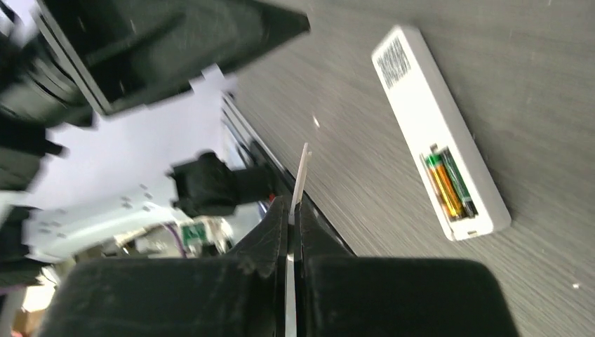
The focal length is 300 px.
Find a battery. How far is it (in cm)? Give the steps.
Pixel: (434, 164)
Opposite edges: (430, 154), (458, 218)
Span in the image = sqrt((458 - 430)**2 + (218 - 154)**2) = 70 px
Physical span ~ 4.4 cm
Depth = focal length * physical span / span in the image = 300 * 4.4 / 70 = 18.9 cm
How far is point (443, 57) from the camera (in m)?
0.206
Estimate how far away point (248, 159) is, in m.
0.594
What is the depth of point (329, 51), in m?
0.323
